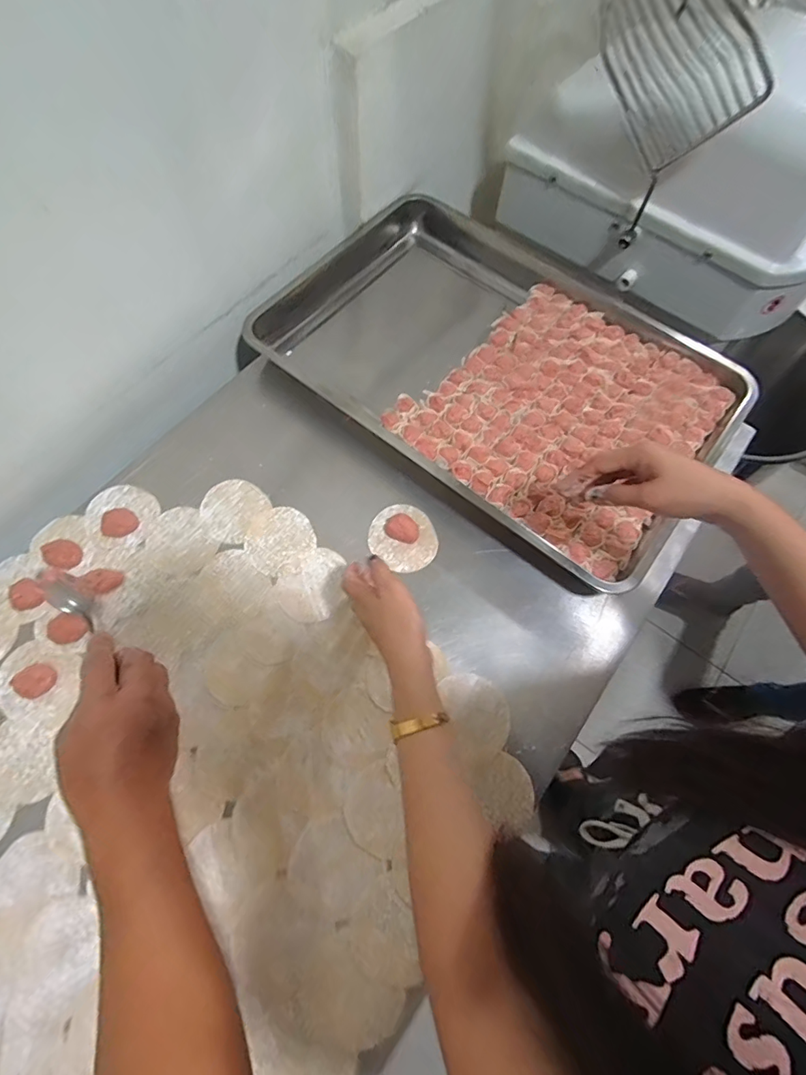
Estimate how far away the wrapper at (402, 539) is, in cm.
59.1
